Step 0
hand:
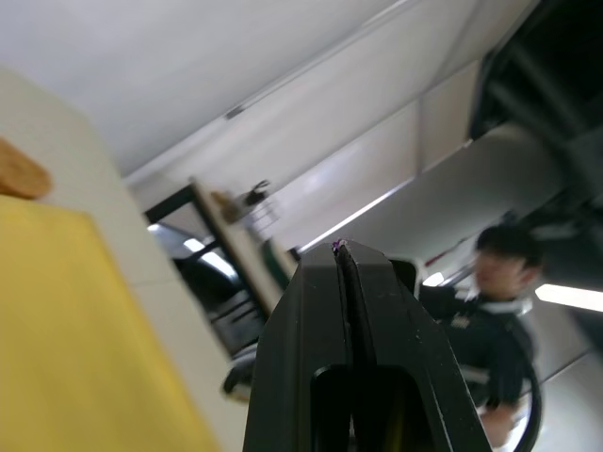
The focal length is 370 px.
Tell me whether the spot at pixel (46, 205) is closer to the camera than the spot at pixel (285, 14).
yes
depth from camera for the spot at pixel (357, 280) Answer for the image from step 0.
The spot at pixel (357, 280) sits about 7.3 cm away.
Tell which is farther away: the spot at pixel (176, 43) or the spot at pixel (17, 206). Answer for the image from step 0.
The spot at pixel (176, 43) is further.
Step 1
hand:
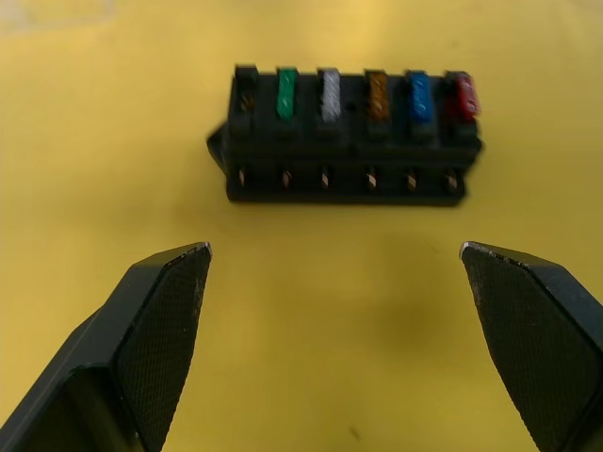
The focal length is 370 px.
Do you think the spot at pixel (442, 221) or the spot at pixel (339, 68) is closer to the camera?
That would be the spot at pixel (442, 221).
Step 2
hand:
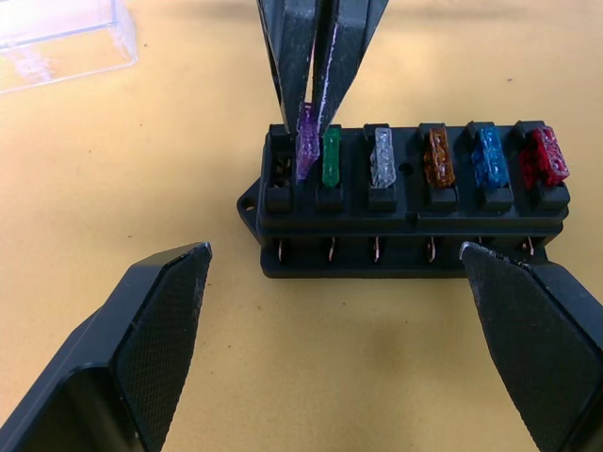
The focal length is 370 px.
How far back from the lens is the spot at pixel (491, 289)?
Somewhere near 8.6 cm.
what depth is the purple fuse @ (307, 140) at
About 10.2 cm from the camera.
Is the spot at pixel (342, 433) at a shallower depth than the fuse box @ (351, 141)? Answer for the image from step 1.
yes
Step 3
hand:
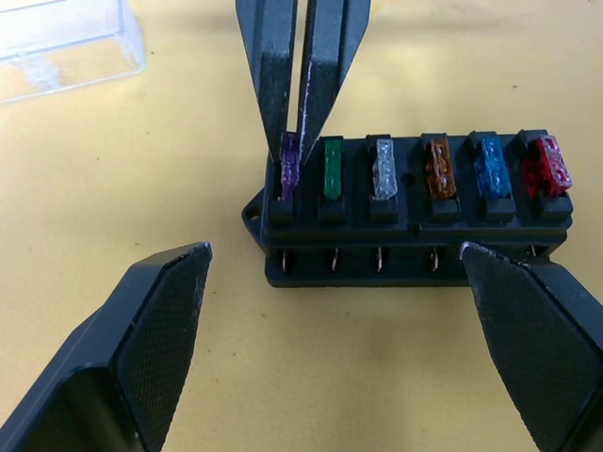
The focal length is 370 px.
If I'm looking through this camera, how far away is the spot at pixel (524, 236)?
The camera is 10.9 cm from the spot at pixel (524, 236).
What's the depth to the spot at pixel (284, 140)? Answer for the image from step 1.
The spot at pixel (284, 140) sits about 12.8 cm away.
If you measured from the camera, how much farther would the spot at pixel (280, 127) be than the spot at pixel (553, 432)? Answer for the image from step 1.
It's 6.0 cm farther away.
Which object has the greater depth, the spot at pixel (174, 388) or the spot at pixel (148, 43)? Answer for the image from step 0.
Farther: the spot at pixel (148, 43)
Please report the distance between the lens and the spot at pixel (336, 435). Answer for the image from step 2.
Roughly 10.5 cm.
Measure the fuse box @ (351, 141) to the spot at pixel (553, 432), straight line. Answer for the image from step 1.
They're about 9.5 cm apart.
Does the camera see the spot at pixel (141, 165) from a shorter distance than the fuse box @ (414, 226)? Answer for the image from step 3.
no
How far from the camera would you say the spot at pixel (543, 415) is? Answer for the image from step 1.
The spot at pixel (543, 415) sits about 6.7 cm away.
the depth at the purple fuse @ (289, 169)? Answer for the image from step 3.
11.0 cm, roughly.
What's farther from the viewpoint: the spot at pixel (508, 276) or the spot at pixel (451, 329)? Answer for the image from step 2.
Probably the spot at pixel (451, 329).
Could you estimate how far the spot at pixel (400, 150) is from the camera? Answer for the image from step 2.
Close to 11.9 cm.
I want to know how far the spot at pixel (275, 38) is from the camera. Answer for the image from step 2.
I'd say 8.9 cm.
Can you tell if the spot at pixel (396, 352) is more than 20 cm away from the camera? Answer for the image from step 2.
no
